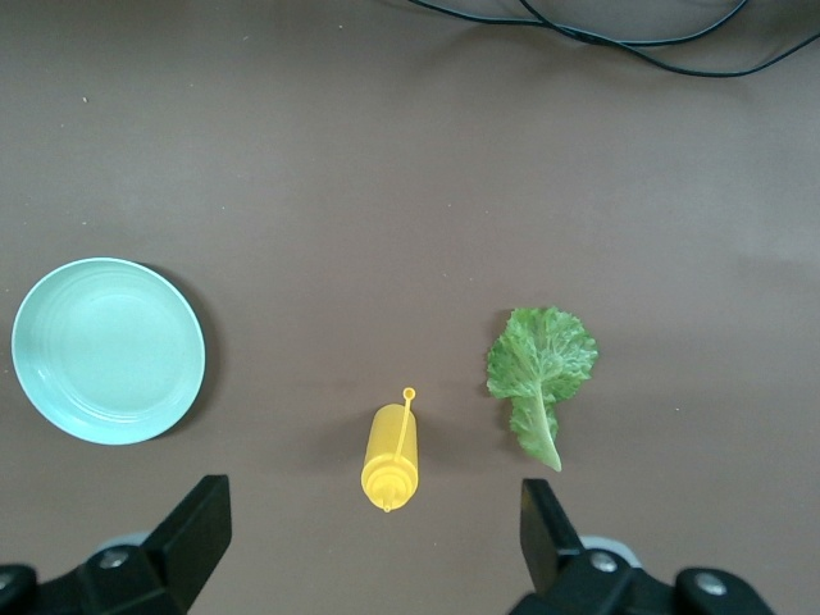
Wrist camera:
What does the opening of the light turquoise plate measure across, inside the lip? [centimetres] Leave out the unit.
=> 18.7
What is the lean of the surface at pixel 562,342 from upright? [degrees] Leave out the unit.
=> 77
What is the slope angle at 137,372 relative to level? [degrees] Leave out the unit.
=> 1
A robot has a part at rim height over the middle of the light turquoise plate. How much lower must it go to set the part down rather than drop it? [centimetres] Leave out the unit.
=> 1.8
